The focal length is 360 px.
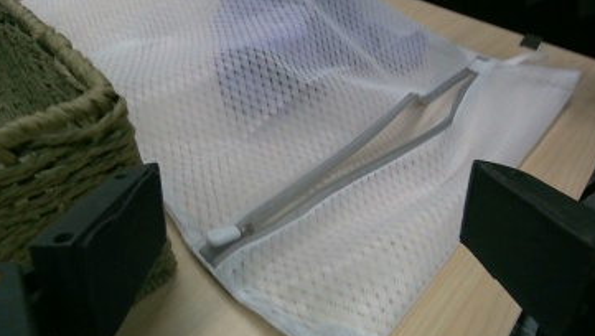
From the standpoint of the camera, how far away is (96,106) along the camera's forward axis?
10.4cm

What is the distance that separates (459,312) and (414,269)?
0.03 meters

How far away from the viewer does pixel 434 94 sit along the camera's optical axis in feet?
1.14

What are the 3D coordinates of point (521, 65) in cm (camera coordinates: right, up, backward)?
(24.8, 11.4, -40.3)

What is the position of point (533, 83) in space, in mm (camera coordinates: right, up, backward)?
(241, 87, -375)

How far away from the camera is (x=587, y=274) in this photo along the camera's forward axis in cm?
6.4

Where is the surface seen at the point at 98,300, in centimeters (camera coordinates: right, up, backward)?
(-3.5, -2.4, -6.2)

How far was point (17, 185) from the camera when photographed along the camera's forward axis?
0.10 m

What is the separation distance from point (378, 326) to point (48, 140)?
0.16 m

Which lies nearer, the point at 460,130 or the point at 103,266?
the point at 103,266

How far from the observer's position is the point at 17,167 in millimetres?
96

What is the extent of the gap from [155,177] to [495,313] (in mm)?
191

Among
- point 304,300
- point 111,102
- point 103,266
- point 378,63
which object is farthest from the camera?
point 378,63

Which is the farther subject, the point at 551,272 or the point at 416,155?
the point at 416,155

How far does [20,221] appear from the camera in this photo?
10.6 centimetres

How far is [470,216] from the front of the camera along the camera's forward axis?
0.319 ft

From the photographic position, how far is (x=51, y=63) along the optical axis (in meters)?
0.14

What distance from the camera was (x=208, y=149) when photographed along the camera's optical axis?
0.26m

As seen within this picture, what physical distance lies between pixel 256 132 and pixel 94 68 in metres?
0.17

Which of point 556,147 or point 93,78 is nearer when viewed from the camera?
point 93,78

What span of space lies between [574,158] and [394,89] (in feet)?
0.50

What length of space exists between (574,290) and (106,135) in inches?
4.89

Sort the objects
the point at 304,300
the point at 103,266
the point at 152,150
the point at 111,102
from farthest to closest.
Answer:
the point at 152,150, the point at 304,300, the point at 111,102, the point at 103,266
